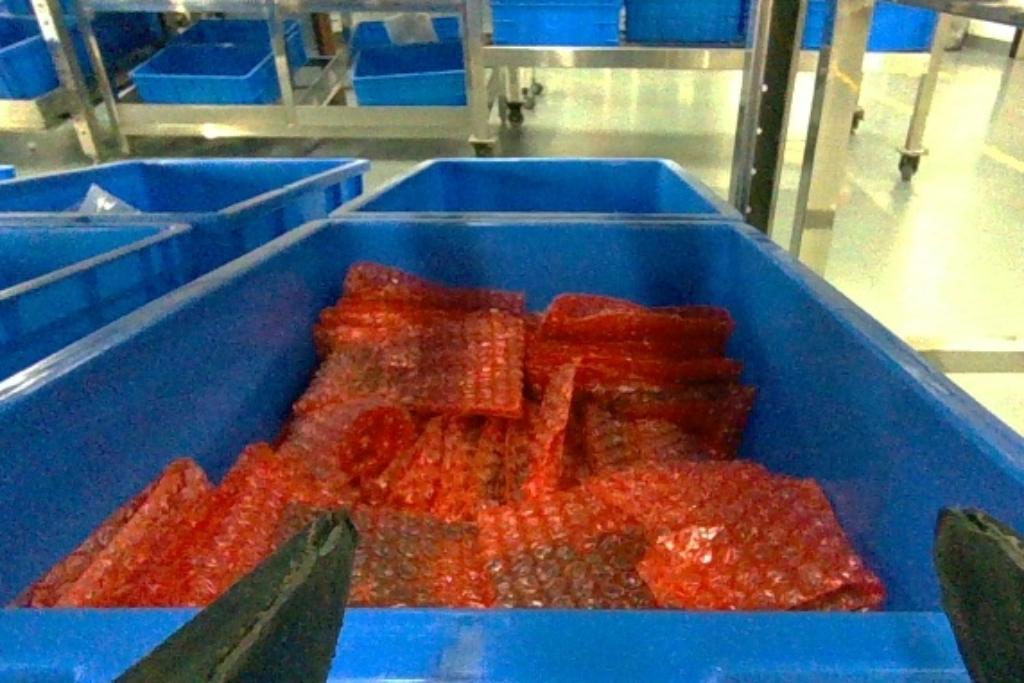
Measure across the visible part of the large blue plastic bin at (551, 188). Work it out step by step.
Physical size ≈ 35.4 cm
Edge pixels: (381, 187), (711, 190)
Apparent size = sqrt((711 - 381)^2 + (190 - 187)^2) = 330 px
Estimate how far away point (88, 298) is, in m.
0.46
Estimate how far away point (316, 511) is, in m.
0.30
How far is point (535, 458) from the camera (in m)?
0.38
